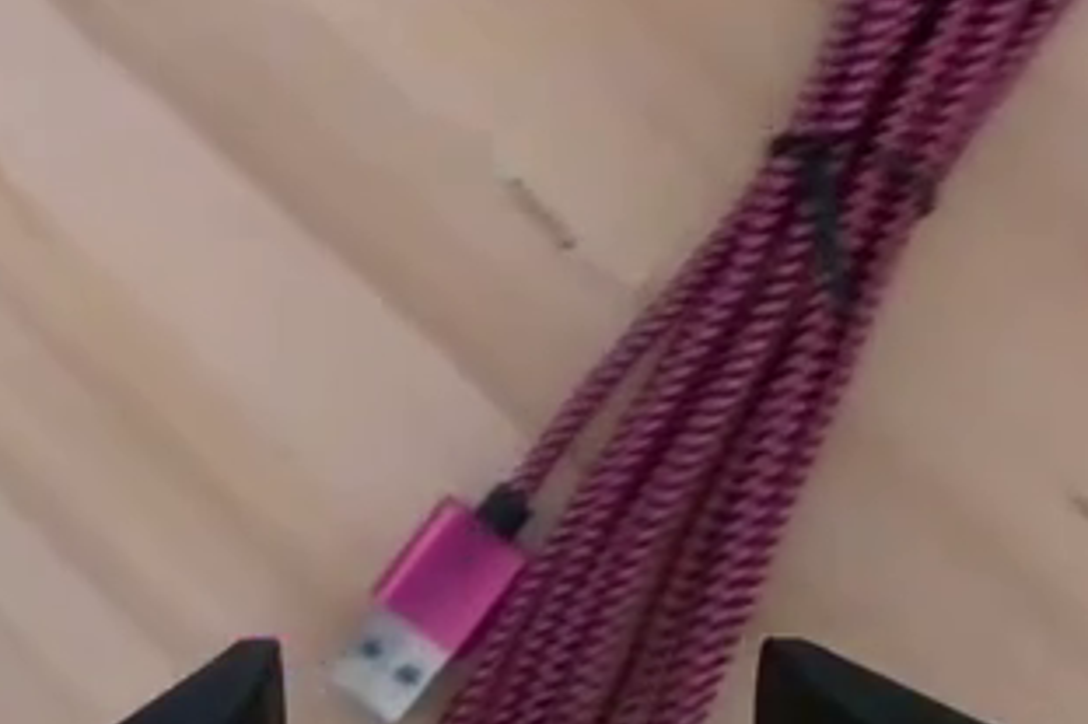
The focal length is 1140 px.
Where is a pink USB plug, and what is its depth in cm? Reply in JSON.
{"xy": [449, 578], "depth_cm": 14.7}
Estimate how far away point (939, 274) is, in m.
0.144
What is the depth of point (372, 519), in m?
0.154
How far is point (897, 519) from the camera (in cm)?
14.3
